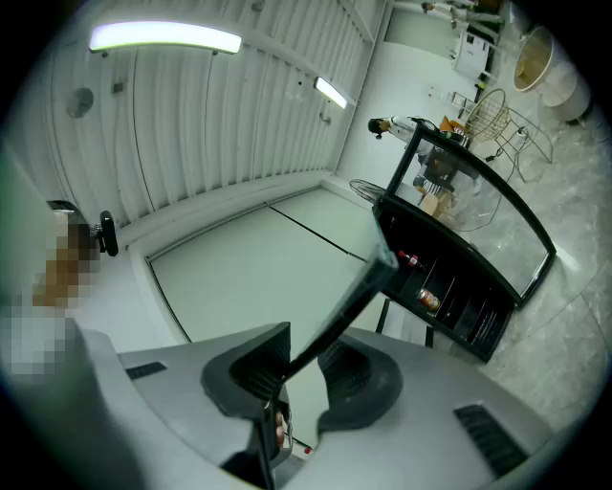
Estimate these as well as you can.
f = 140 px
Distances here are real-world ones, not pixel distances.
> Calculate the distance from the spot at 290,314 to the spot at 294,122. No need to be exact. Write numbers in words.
Two hundred sixty-one centimetres.
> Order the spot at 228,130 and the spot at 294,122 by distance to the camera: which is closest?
The spot at 228,130.
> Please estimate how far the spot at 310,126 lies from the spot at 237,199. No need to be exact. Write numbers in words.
One hundred ninety-two centimetres.
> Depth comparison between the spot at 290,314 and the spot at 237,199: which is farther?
The spot at 237,199.
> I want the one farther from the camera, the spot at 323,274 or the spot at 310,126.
The spot at 310,126.
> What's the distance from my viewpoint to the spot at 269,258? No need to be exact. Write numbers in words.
One hundred thirty-four centimetres.
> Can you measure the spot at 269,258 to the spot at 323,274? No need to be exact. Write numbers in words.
Fifty-four centimetres.
